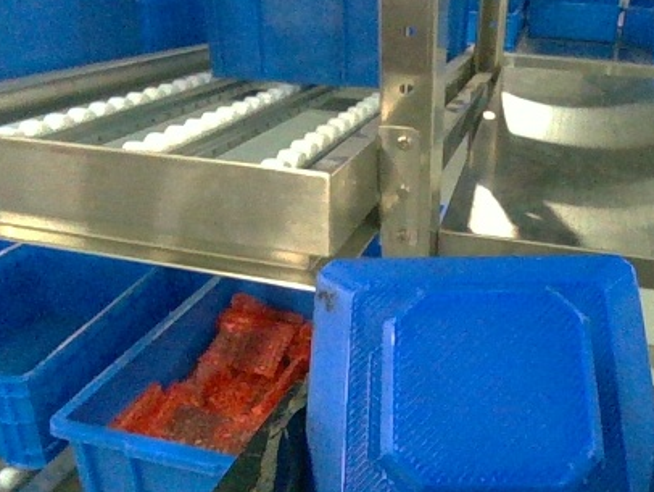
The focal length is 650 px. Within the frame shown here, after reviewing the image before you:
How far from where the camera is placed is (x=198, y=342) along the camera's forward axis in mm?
1148

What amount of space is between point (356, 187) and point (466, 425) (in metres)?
0.507

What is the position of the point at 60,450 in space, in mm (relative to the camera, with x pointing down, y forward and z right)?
(305, 1013, -391)

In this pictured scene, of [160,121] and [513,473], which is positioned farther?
[160,121]

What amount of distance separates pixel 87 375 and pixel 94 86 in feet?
1.454

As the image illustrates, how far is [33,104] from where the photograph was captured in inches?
33.27

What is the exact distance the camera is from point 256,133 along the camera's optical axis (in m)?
0.849

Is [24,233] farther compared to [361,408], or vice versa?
[24,233]

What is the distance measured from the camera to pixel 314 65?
38.48 inches

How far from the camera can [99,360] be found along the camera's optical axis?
1094 millimetres

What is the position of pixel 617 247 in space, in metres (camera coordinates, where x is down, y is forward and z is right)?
(0.001, 0.631, 0.294)

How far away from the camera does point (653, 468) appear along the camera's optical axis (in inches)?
2.79

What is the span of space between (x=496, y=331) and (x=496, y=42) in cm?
115.3

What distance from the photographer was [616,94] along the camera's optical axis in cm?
105.0

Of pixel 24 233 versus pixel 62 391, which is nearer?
pixel 24 233

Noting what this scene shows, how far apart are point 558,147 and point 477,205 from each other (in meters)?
0.223

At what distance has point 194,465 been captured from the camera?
77.8 cm

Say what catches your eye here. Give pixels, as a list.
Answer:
- blue bin (0, 342)
